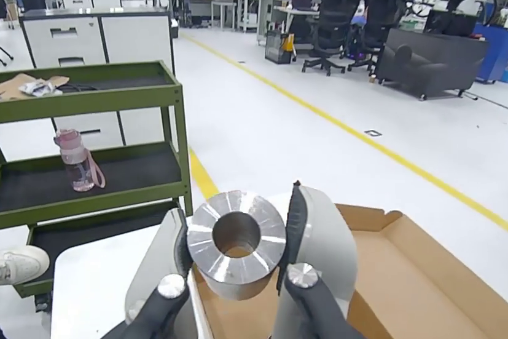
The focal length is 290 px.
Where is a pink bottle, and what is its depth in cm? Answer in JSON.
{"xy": [83, 171], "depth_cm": 97.6}
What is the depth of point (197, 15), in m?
5.37
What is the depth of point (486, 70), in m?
3.48
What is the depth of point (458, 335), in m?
0.42
